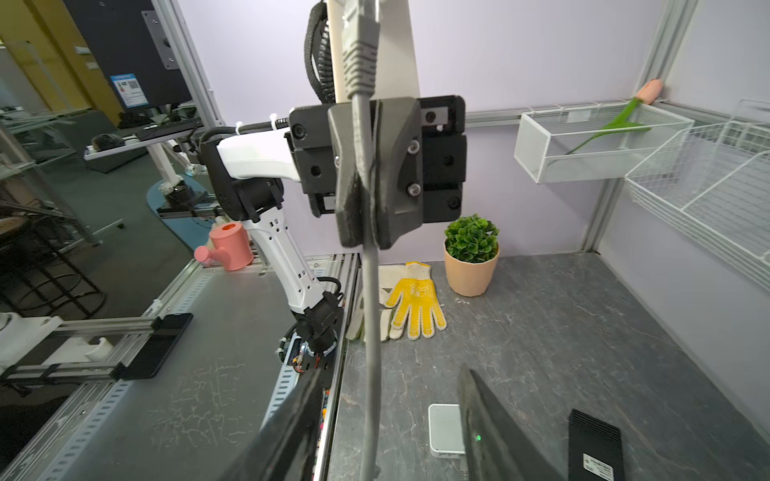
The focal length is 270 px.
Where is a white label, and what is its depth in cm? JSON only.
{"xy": [126, 84], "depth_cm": 65.9}
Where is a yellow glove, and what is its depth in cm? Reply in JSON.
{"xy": [413, 293], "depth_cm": 72.8}
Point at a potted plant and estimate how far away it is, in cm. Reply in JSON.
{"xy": [471, 251], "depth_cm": 65.6}
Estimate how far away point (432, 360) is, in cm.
58.4
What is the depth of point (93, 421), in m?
0.546
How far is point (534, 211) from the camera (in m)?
0.782
